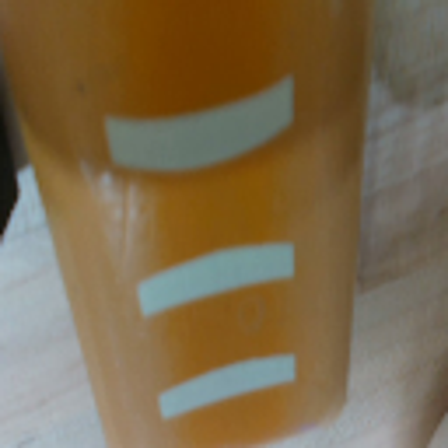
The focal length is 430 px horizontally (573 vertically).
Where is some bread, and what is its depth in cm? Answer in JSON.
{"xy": [218, 229], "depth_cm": 5.9}
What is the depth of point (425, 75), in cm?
8.5
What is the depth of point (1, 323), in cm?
9.1
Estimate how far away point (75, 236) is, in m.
0.064
